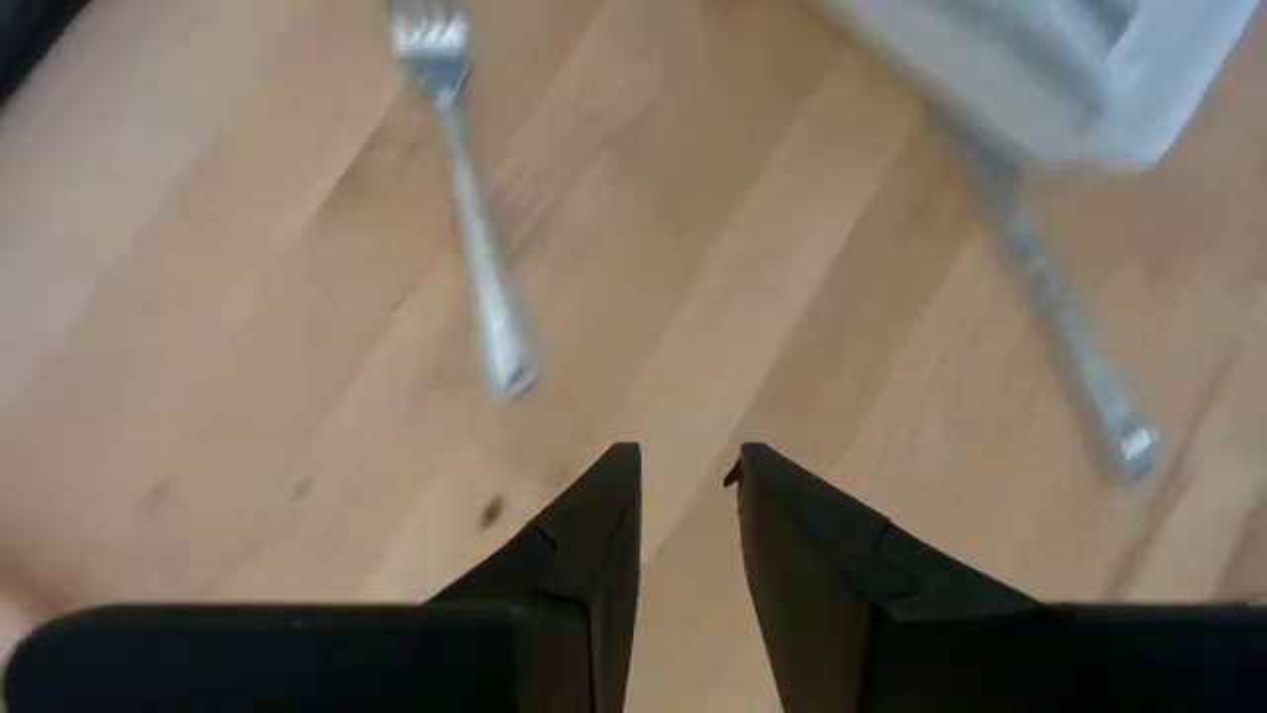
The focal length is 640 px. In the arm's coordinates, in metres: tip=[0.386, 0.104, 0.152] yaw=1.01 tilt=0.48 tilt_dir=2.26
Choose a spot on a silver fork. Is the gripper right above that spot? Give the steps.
Silver fork: pixel (507, 355)
Spot straight below the gripper: (604, 448)
Error right in the image ≈ -0.039 m
Error up in the image ≈ 0.037 m
Image right, in the arm's axes = (cos(yaw), sin(yaw)) = (cos(1.01), sin(1.01)) = (0.532, 0.847)
Image up, in the arm's axes = (-sin(yaw), cos(yaw)) = (-0.847, 0.532)
Move = error right · image right + error up · image up = -0.039 · (0.532, 0.847) + 0.037 · (-0.847, 0.532) = (-0.052, -0.013) m
Goal = tip + move = (0.386, 0.104) + (-0.052, -0.013) = (0.334, 0.091) m
Distance to move = √((-0.052)² + (-0.013)²) = 0.054 m
Lined up (within 0.02 m)? 0.054 ≥ 0.02, so no
